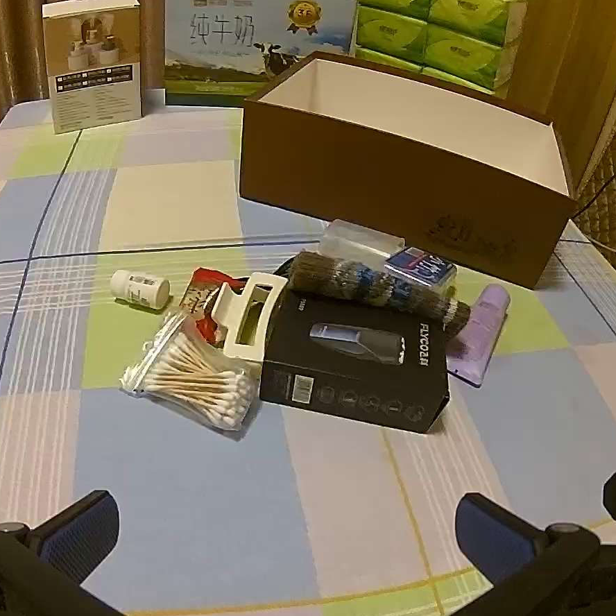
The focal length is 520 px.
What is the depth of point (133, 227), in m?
0.507
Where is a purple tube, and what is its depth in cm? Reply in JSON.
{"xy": [474, 336], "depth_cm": 42.1}
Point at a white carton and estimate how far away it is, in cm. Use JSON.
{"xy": [93, 62], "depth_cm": 57.7}
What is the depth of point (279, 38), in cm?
63.2
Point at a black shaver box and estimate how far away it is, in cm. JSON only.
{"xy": [356, 364], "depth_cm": 35.0}
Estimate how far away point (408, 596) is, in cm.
28.9
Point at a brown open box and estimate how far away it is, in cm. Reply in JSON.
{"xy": [404, 173], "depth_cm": 46.5}
